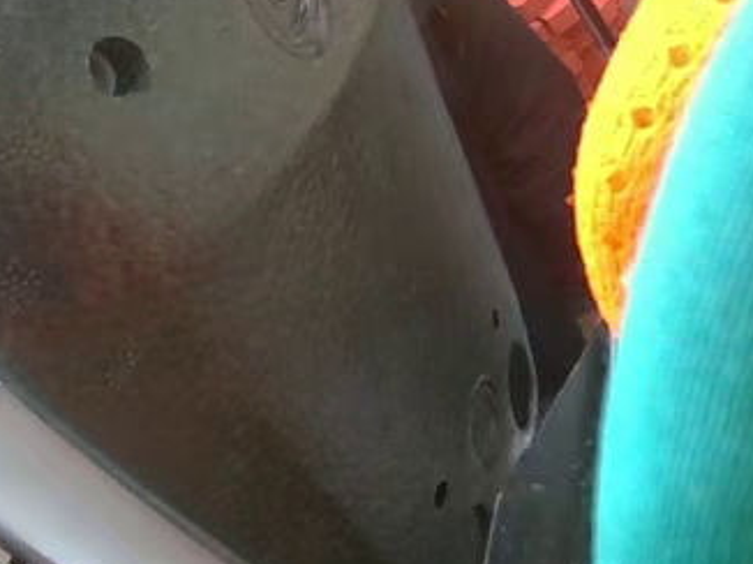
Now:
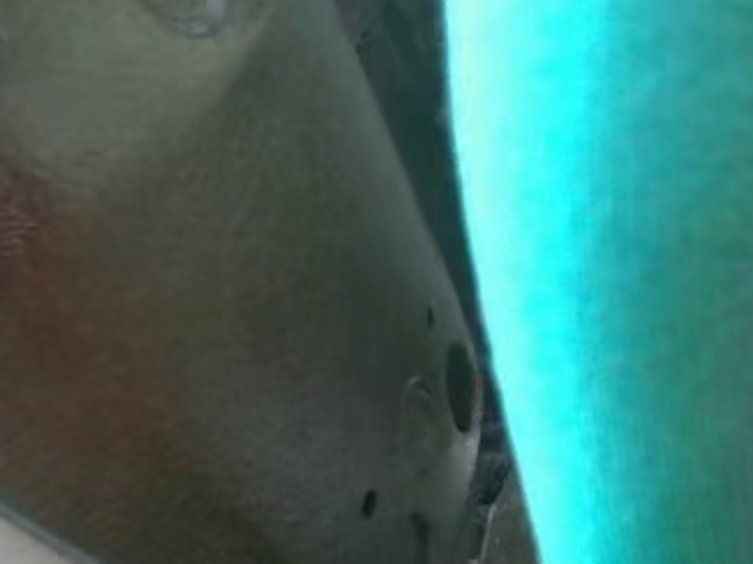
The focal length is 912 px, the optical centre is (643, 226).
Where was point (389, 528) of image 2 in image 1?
[457, 517]
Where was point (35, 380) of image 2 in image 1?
[171, 374]
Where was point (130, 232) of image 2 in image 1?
[249, 240]
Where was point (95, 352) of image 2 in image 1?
[219, 350]
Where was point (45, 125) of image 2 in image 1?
[182, 144]
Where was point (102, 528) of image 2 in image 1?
[220, 508]
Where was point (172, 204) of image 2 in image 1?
[283, 215]
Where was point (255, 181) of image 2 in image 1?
[352, 193]
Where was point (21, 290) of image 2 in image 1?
[161, 292]
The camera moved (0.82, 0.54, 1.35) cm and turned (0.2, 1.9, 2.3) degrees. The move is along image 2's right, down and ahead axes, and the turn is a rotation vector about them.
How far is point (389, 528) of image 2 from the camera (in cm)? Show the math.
Match in image 1: (457, 517)
Lens distortion: small
With the camera's turn undone = (457, 517) rotated by (-0.2, -1.9, -2.3) degrees = (437, 531)
Shift in x = 437 − 389 = 48 px
Pixels from centre = 437 − 643 = -206 px
Depth = (focal length × move right − pixels from centre × move ahead) ÷ shift = (912 × 0.82 − (-206) × 1.35) ÷ 48 = (747.84 − (-278.1)) ÷ 48 = 1025.94 ÷ 48 = 21.4 cm
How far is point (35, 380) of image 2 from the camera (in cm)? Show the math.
Match in image 1: (171, 374)
Lens distortion: too large to triangulate
Estimated depth ≈ 13.5 cm
